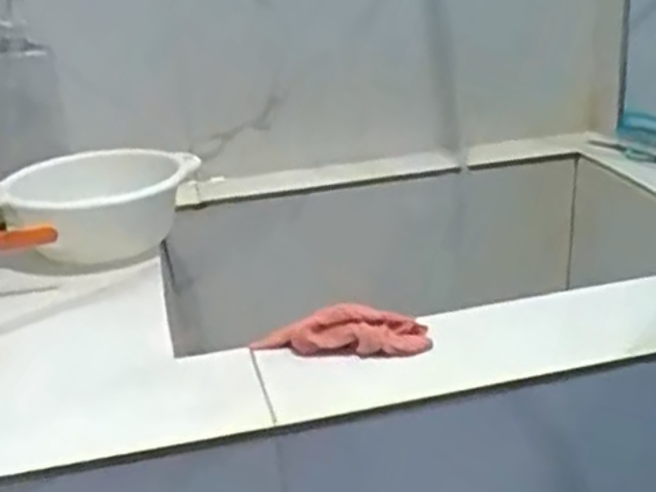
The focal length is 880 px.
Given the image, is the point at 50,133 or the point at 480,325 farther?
the point at 50,133

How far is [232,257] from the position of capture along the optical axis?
1125 mm

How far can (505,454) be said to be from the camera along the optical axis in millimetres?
723

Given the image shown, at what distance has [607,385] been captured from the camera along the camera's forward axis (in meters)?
0.728

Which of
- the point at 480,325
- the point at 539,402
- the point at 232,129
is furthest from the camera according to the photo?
the point at 232,129

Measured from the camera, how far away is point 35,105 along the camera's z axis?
3.585ft

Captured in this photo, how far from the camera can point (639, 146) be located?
1299 millimetres

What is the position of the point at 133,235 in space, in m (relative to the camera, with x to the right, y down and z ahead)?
(-0.213, -0.011, 0.977)

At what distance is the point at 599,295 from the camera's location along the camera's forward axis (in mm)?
842

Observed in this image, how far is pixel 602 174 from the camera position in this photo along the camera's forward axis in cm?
123.7

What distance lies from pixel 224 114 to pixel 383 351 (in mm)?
608

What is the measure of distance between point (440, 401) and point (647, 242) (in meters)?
0.725

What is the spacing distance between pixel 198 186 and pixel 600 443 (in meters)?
0.616

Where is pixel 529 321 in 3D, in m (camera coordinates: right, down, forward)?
(0.185, 0.070, 0.809)

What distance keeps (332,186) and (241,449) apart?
0.544 metres

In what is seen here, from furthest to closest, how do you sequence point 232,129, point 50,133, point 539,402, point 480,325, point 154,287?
1. point 232,129
2. point 50,133
3. point 154,287
4. point 480,325
5. point 539,402

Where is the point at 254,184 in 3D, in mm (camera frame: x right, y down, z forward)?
(-98, -83, 1190)

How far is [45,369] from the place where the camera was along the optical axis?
2.604 feet

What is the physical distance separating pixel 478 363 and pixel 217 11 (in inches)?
24.92

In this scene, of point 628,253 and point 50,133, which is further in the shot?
point 628,253

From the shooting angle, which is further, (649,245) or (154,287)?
(649,245)

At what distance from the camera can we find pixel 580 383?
0.714 meters

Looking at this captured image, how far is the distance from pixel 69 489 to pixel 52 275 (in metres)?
0.295
